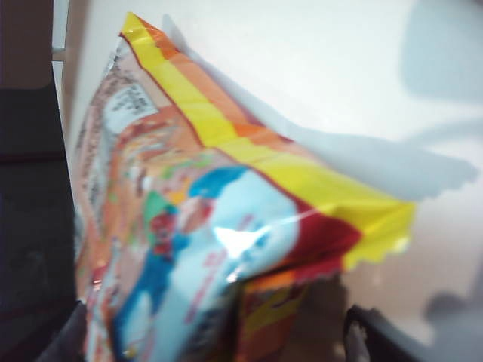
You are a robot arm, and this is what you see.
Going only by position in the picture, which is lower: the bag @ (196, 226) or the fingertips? the fingertips
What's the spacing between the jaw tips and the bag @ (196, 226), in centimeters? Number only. 3.7
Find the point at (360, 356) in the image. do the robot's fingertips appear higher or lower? higher
